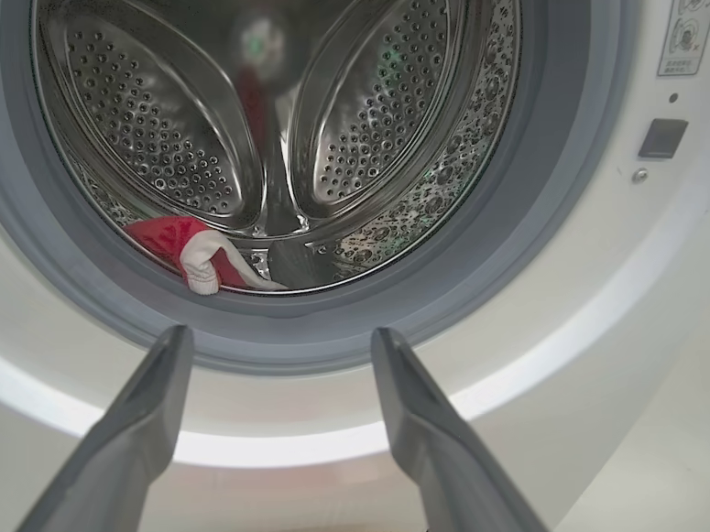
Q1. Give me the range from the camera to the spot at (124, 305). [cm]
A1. about 24.0cm

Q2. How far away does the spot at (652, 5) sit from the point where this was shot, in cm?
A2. about 22.7cm

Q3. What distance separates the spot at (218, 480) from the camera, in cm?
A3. about 30.7cm

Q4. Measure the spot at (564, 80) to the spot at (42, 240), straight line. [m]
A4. about 0.277m

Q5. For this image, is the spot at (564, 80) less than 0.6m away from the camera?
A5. yes

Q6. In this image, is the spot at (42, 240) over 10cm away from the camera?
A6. yes

